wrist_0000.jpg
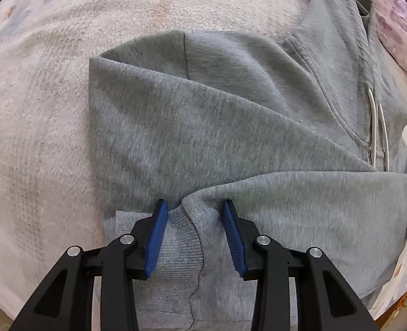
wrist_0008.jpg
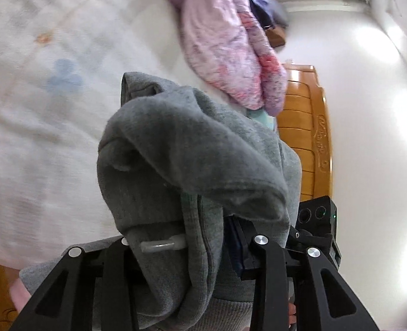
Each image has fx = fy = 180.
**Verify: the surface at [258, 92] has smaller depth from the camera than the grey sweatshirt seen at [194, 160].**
no

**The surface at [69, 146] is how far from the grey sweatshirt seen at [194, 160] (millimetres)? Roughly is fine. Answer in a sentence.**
The grey sweatshirt seen at [194, 160] and the surface at [69, 146] are 333 millimetres apart.

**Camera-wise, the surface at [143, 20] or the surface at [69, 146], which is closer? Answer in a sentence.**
Checking the surface at [143, 20] against the surface at [69, 146], the one with less depth is the surface at [69, 146].

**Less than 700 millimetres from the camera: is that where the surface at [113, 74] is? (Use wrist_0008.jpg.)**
yes

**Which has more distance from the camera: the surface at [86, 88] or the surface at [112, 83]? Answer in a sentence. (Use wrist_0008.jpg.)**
In terms of distance to the camera, between the surface at [112, 83] and the surface at [86, 88] the larger belongs to the surface at [112, 83].

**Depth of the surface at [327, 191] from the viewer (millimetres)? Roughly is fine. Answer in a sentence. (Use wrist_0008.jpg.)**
Looking through the camera, the surface at [327, 191] is about 1175 millimetres away.

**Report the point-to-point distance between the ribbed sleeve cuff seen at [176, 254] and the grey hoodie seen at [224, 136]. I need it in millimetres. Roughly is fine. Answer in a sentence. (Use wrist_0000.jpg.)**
The direct distance between the ribbed sleeve cuff seen at [176, 254] and the grey hoodie seen at [224, 136] works out to 85 millimetres.

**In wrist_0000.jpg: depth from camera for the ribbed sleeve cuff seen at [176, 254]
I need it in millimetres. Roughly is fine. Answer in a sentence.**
The estimated depth of the ribbed sleeve cuff seen at [176, 254] from the camera is 106 millimetres.

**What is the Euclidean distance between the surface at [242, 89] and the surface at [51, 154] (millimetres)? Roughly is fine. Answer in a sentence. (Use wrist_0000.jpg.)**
The segment joining the surface at [242, 89] and the surface at [51, 154] has a length of 169 millimetres.

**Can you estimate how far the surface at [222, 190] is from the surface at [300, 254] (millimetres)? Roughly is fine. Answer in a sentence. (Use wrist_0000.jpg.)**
Taking depth into account, the surface at [300, 254] and the surface at [222, 190] are 65 millimetres apart.

